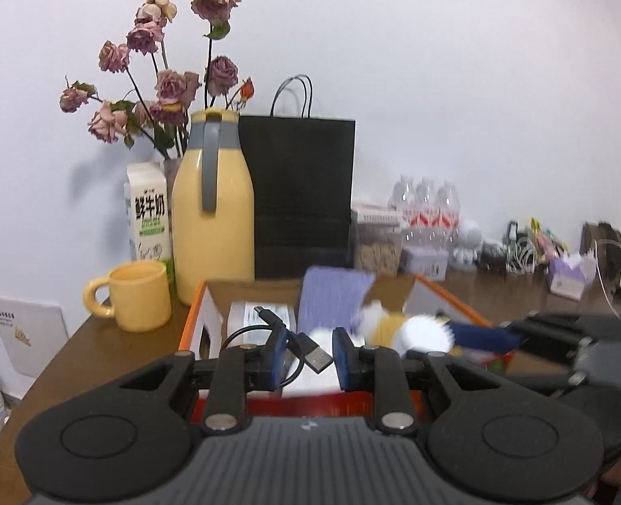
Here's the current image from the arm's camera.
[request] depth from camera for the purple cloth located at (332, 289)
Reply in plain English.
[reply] That's 376 mm.
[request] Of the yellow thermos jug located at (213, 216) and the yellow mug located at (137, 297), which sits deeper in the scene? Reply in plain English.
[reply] The yellow thermos jug sits farther back.
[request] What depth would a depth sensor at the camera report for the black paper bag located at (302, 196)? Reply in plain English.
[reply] Estimated at 583 mm.
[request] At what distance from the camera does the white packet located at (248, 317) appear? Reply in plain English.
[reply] 355 mm, roughly.
